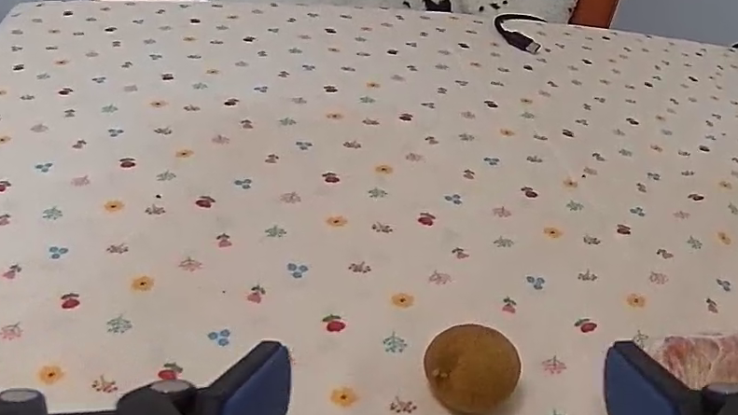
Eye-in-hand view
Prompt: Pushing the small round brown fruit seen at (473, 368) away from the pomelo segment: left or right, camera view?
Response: left

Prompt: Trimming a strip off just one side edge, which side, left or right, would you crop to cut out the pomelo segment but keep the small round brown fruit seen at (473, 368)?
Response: right

